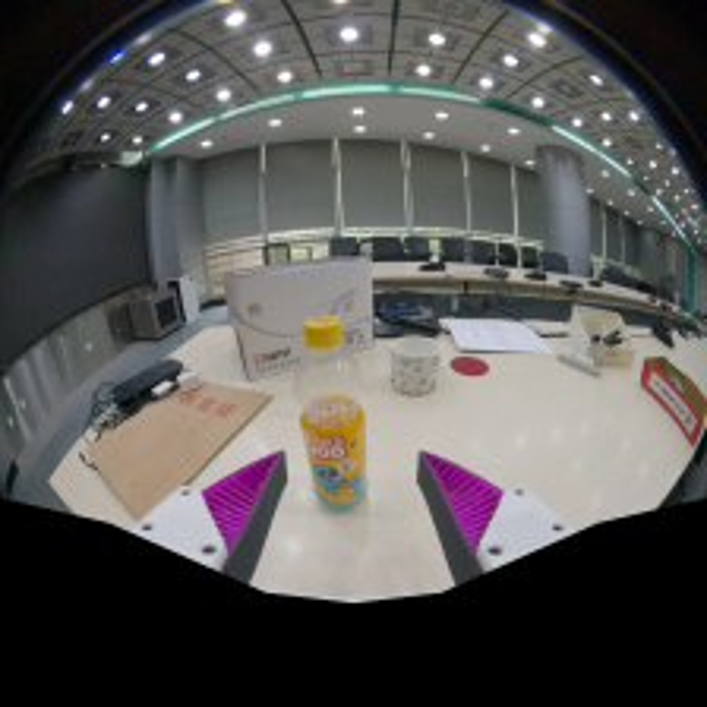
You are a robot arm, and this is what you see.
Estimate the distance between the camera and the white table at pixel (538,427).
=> ~367 mm.
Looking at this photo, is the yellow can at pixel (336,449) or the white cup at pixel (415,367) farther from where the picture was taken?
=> The white cup.
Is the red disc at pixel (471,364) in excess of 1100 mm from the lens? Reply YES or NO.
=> NO.
